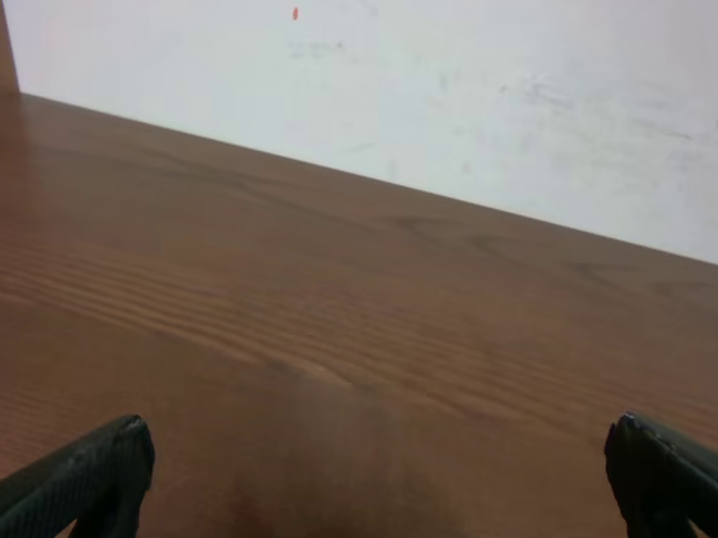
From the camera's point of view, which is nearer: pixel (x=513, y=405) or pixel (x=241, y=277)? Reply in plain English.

Pixel (x=513, y=405) is nearer the lens.

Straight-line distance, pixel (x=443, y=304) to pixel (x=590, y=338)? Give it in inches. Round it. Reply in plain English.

~5 inches

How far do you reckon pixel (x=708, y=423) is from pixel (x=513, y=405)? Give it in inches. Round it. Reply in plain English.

My estimate is 6 inches.

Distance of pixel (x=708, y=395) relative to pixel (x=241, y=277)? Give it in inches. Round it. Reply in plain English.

~15 inches

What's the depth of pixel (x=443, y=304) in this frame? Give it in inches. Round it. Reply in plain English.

Depth: 16 inches.

